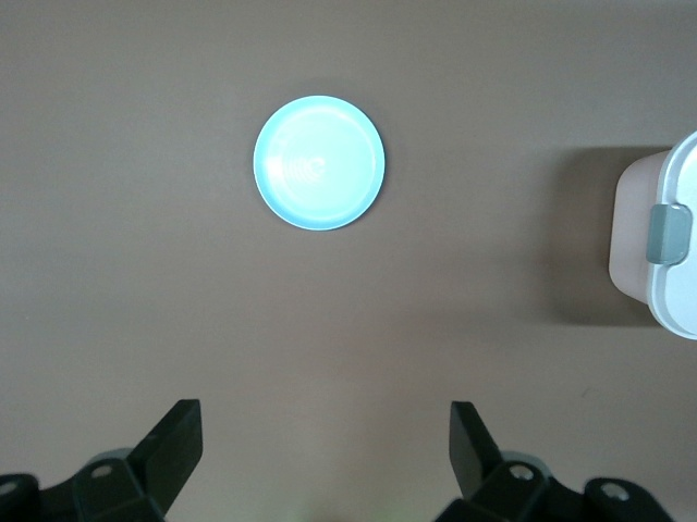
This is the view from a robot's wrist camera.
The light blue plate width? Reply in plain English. That'd be about 18.3 cm.
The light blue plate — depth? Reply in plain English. About 59.8 cm from the camera.
